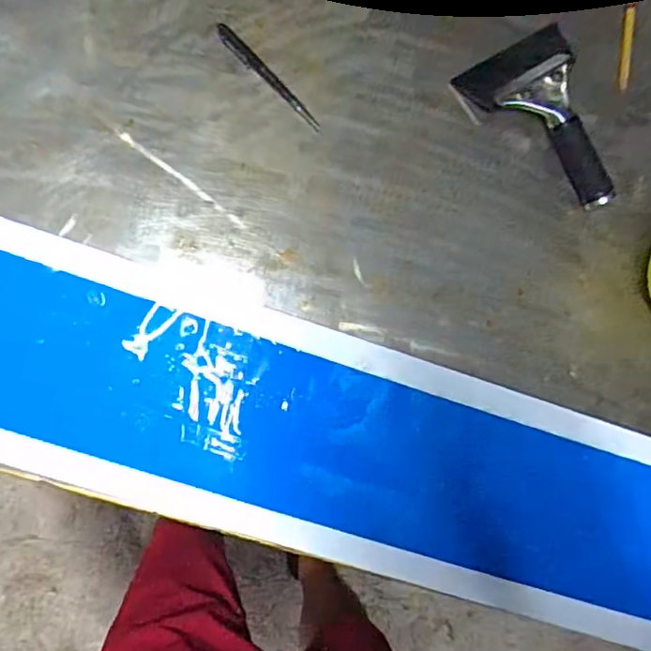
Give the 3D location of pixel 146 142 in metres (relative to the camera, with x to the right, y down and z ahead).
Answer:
(-0.162, -0.166, 0.510)

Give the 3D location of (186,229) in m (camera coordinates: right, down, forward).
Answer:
(-0.127, -0.087, 0.511)

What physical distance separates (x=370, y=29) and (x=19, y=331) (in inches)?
16.37

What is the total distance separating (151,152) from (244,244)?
0.384 ft

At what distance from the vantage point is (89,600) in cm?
120.2

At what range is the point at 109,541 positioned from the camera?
1.215m

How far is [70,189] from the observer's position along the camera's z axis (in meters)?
0.504

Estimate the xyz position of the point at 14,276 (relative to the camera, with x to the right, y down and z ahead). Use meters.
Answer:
(-0.270, -0.043, 0.488)

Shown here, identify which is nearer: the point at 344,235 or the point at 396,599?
the point at 344,235

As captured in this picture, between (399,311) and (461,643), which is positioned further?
(461,643)

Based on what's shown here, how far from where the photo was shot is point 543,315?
0.541m

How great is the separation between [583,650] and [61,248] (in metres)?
1.519

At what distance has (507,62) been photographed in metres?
0.534

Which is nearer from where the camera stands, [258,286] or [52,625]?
[258,286]

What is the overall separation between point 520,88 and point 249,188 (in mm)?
270

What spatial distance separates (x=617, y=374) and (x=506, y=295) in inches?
5.25

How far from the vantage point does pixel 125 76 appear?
1.668ft

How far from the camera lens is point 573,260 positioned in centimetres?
54.2

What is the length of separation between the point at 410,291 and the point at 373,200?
93 millimetres

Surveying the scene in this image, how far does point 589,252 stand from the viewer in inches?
21.38

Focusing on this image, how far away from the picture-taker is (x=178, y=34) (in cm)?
51.5
